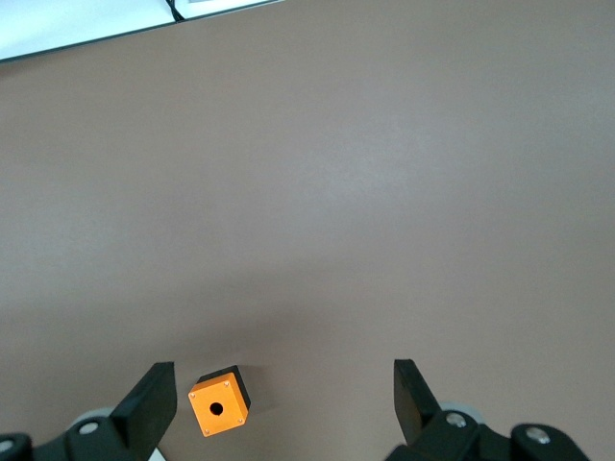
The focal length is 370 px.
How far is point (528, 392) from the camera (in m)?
0.650
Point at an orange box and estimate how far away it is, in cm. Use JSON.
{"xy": [218, 398], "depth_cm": 59.7}
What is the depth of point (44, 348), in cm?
66.4
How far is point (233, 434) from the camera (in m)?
0.665
